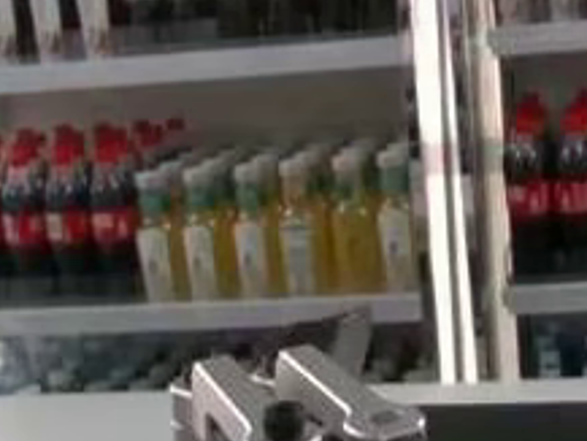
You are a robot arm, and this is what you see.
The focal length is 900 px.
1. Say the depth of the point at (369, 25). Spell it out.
one hundred thirty centimetres
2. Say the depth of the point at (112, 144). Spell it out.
one hundred fifty-six centimetres
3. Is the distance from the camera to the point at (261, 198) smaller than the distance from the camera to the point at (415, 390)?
no
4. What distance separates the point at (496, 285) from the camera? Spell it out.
one hundred twenty-two centimetres
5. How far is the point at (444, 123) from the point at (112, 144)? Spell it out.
sixty-five centimetres
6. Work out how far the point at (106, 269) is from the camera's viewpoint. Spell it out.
one hundred forty-five centimetres
